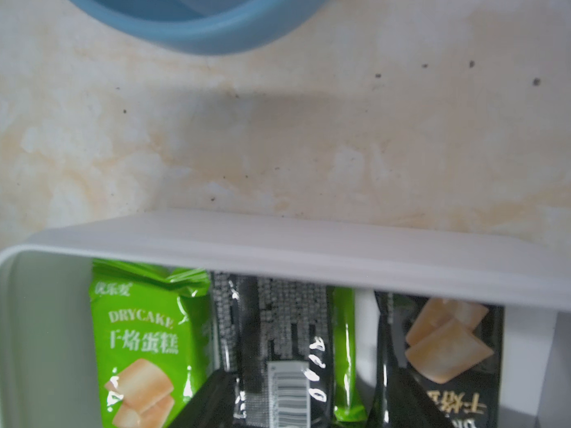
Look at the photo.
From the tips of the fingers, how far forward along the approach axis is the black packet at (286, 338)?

Roughly 0.2 in.

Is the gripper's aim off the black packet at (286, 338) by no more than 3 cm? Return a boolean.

True

